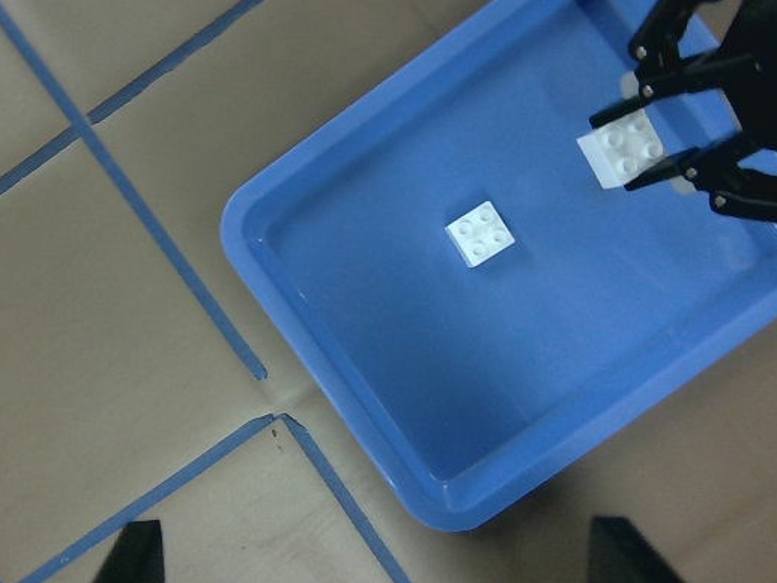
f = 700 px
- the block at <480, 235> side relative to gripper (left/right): Right.
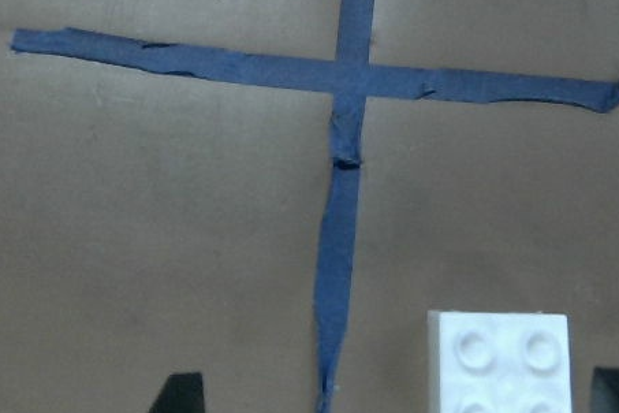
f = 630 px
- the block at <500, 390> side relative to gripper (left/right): Right.
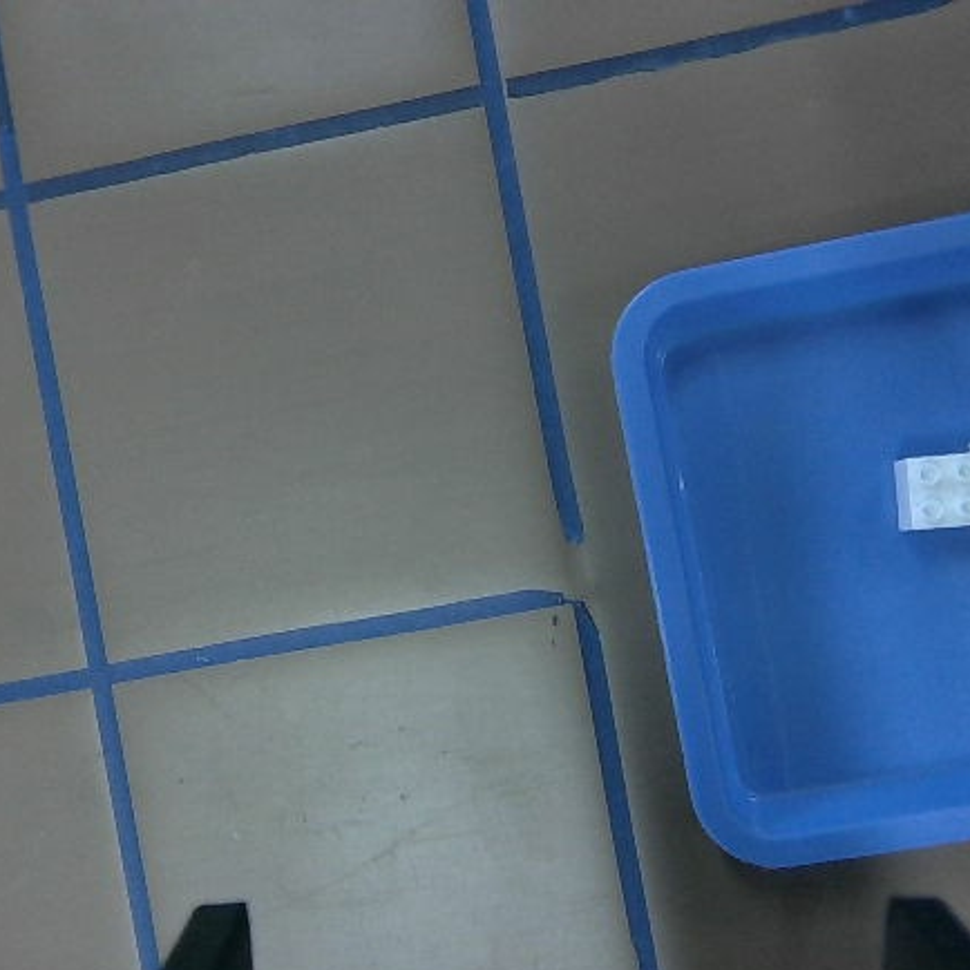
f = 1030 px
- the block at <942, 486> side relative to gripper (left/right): Right.
